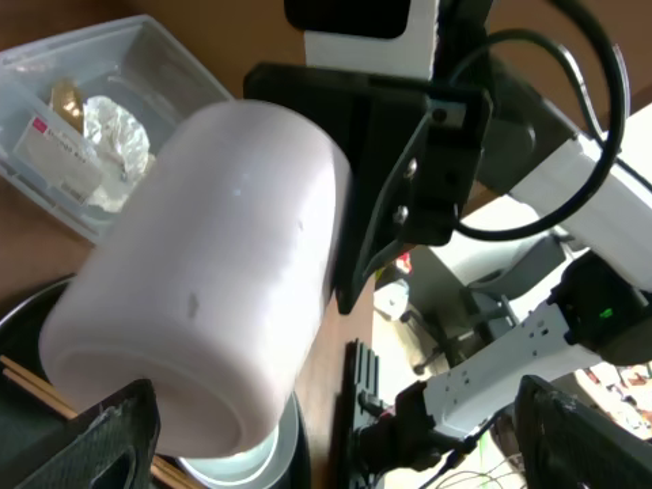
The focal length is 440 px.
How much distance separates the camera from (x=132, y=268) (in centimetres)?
10.1

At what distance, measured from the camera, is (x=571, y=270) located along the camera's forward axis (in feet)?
1.386

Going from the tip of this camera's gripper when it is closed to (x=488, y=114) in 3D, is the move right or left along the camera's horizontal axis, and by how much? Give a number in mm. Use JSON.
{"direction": "right", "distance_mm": 63}

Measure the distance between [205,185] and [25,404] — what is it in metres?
0.354

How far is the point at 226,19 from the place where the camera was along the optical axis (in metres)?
0.795

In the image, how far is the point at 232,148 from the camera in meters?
0.124

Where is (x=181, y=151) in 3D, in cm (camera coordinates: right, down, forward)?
(-4.1, -2.7, 12.8)

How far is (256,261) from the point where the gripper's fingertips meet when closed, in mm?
37

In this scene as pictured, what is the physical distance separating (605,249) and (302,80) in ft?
0.951

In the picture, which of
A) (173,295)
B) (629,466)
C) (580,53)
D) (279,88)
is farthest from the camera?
(580,53)

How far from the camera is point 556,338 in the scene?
0.415 meters

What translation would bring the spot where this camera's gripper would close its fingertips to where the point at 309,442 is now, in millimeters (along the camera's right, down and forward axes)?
(-24, 219, 469)

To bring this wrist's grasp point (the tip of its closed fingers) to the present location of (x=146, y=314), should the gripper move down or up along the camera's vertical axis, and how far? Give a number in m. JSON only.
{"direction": "up", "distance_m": 0.019}

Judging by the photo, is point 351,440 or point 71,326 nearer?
point 71,326

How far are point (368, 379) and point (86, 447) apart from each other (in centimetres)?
65.4

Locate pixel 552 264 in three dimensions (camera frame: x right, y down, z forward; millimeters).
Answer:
(1225, 107, 2341)

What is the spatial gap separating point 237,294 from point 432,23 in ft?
0.396

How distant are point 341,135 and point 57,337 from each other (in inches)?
4.12

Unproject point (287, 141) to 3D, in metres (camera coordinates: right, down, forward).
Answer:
(-0.011, -0.030, 0.130)

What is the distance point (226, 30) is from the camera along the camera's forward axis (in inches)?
31.68

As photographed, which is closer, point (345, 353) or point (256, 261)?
point (256, 261)

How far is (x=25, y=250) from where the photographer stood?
1.417 feet

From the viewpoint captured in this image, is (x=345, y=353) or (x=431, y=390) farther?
(x=345, y=353)

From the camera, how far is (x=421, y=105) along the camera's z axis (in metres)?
0.154

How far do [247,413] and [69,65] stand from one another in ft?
1.899

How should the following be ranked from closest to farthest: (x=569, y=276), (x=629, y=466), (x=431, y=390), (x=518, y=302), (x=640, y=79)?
(x=629, y=466), (x=569, y=276), (x=431, y=390), (x=640, y=79), (x=518, y=302)

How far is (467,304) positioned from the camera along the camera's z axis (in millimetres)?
2436
